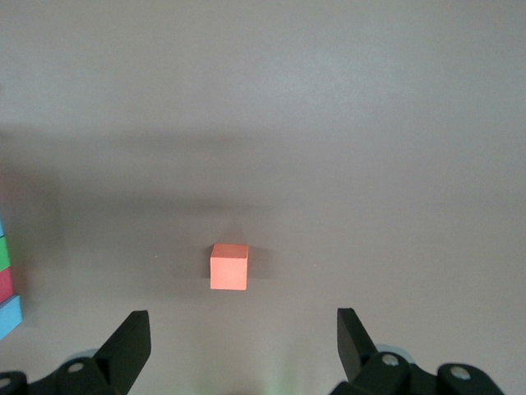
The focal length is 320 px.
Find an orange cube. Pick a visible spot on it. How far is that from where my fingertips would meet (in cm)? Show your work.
Where the fingertips would meet: at (243, 314), depth ≈ 16.4 cm
Orange cube: at (230, 267), depth ≈ 54.0 cm
Forward = object depth - fingertip depth = 54.0 - 16.4 = 37.6 cm
Right of the fingertips ≈ -4.8 cm
Down from the fingertips ≈ 5.7 cm
Straight-line distance = sqrt(forward^2 + right^2 + down^2) = sqrt(37.6^2 + (-4.8)^2 + 5.7^2) = 38.3 cm
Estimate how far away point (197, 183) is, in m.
0.560
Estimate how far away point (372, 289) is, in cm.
62.0
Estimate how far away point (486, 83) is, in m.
0.517
